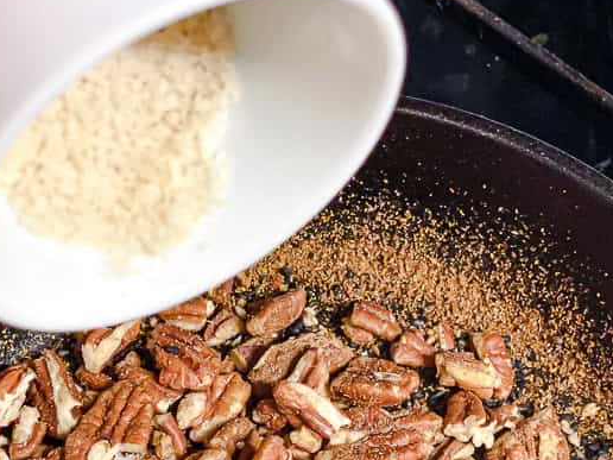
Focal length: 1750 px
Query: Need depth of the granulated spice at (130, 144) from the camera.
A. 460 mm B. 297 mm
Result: B
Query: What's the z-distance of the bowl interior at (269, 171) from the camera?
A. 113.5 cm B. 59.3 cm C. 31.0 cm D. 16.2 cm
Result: C
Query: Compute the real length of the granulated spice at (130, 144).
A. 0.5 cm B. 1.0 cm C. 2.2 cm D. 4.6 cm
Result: D
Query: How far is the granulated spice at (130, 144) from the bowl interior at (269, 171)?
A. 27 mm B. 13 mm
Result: A
